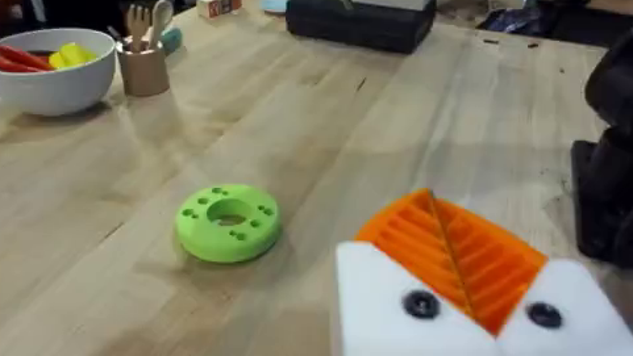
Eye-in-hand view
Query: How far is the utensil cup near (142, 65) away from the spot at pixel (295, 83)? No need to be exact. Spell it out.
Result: Twenty centimetres
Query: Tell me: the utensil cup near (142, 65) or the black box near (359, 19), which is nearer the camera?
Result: The utensil cup
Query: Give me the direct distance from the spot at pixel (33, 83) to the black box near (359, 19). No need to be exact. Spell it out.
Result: Forty-nine centimetres
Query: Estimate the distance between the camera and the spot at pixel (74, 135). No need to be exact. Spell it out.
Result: Fifty-five centimetres
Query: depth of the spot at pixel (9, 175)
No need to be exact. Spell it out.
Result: Forty-eight centimetres
